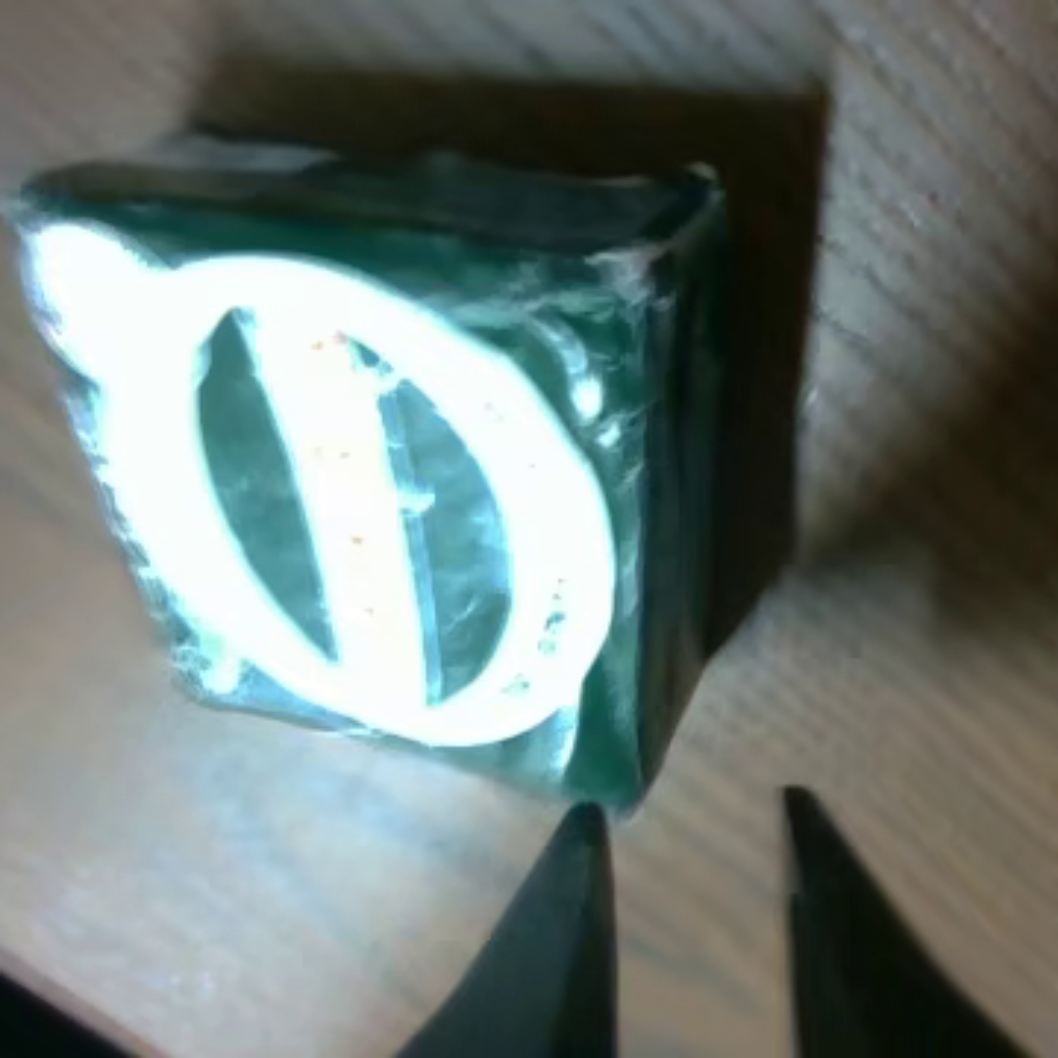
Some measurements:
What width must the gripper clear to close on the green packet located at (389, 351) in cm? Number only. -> 6.4
